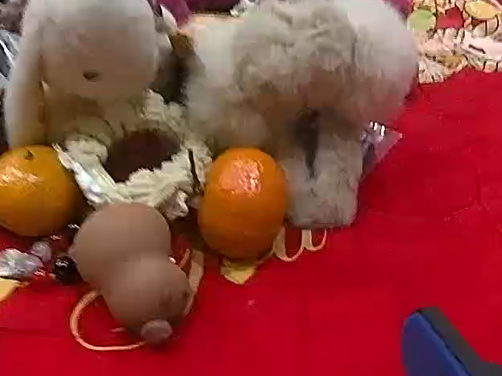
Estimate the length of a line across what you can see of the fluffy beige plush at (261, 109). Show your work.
Physical size ≈ 8.8 cm
Edge pixels: (185, 109), (400, 109)
Apparent size = 400 - 185 = 215 px
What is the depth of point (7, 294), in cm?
16.9
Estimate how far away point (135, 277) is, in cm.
15.0
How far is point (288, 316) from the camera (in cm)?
16.1
